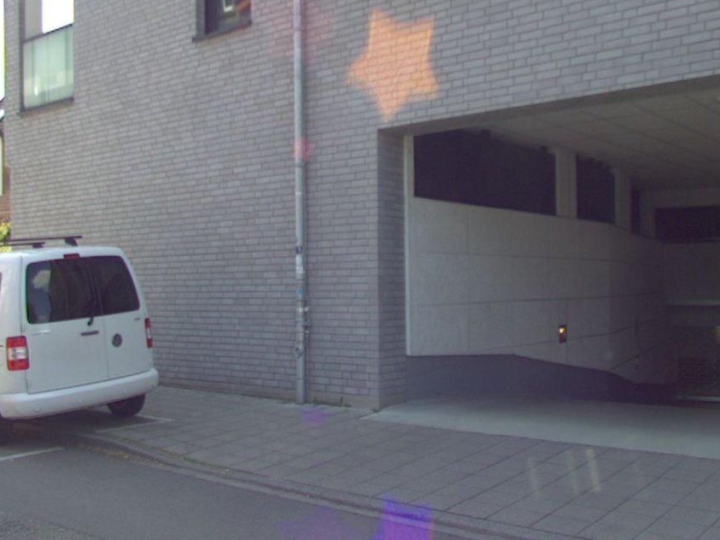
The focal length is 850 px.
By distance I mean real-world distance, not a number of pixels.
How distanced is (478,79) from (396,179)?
150 centimetres

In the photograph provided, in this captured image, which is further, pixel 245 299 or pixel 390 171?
pixel 245 299

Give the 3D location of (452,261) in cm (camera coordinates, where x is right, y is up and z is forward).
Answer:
(110, 11, 1038)

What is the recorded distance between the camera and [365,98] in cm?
938

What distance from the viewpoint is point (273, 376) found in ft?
33.2

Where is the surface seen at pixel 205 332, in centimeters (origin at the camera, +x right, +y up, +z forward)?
(-199, -79, 1087)

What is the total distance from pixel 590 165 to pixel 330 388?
22.3ft

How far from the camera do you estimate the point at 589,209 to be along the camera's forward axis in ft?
46.2

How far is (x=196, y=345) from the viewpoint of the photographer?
10952 mm

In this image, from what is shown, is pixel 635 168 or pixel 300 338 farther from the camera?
pixel 635 168

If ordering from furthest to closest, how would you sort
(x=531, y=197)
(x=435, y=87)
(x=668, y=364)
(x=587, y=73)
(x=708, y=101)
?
(x=668, y=364), (x=531, y=197), (x=708, y=101), (x=435, y=87), (x=587, y=73)

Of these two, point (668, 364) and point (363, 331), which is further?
point (668, 364)

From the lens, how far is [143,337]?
8486 mm

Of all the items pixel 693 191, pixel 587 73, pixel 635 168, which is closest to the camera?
pixel 587 73

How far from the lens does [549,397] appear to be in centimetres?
1184

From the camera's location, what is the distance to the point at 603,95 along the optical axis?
26.3 ft

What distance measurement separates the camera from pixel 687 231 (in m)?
21.9

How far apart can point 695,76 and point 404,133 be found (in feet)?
10.6

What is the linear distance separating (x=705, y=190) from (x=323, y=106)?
12576 millimetres

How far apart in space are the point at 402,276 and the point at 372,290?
50 cm

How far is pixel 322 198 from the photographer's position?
9704 mm

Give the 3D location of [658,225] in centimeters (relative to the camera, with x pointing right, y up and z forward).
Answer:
(686, 101, 2024)

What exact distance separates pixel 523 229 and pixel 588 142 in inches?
76.8
